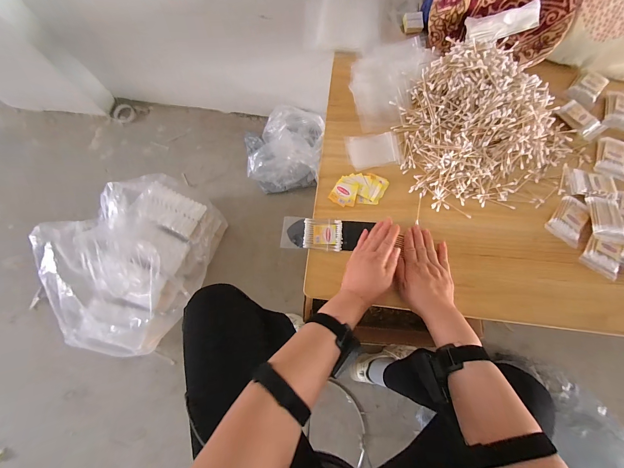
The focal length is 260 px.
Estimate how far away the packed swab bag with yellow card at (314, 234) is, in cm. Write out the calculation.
Edges: (281, 232), (342, 236)
Physical span ≈ 12.2 cm
Apparent span = √((342 - 281)² + (236 - 232)²) = 61 px
Depth = focal length × physical span / apparent span = 260 × 12.2 / 61 = 52.0 cm
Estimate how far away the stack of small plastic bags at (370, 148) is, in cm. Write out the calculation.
Edges: (347, 154), (400, 146)
Physical span ≈ 11.6 cm
Apparent span = √((400 - 347)² + (154 - 146)²) = 54 px
Depth = focal length × physical span / apparent span = 260 × 11.6 / 54 = 55.9 cm
